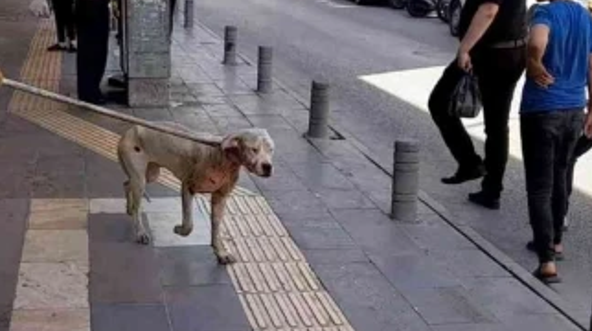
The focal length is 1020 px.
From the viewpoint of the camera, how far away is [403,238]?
6274 millimetres

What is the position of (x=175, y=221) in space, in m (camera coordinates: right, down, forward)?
(-0.76, 0.35, 6.40)

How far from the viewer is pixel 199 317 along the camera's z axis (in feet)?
15.9

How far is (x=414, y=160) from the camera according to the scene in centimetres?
660

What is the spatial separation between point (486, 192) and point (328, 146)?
1899 mm

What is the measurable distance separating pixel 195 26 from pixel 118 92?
8223mm

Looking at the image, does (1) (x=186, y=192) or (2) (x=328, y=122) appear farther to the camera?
(2) (x=328, y=122)

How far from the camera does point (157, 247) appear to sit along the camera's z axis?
229 inches

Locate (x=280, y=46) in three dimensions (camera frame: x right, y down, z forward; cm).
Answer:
(-26, -191, 1654)

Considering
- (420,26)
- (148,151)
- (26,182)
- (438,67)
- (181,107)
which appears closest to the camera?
(148,151)

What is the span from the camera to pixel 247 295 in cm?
518

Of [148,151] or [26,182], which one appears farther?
[26,182]

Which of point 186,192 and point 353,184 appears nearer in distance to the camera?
point 186,192

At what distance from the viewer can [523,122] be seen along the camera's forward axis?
5725mm

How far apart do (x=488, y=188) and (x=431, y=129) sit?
2.85 meters

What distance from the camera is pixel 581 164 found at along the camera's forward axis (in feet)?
29.0

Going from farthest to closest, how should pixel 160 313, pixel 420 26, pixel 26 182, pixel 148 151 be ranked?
pixel 420 26
pixel 26 182
pixel 148 151
pixel 160 313

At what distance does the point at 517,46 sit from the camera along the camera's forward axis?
687cm

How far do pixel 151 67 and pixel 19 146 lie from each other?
222 centimetres

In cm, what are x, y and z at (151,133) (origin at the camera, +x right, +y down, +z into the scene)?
(-81, -18, 569)

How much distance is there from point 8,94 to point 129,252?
5.51m

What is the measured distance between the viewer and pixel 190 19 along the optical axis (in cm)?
1810

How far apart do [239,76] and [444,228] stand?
655cm
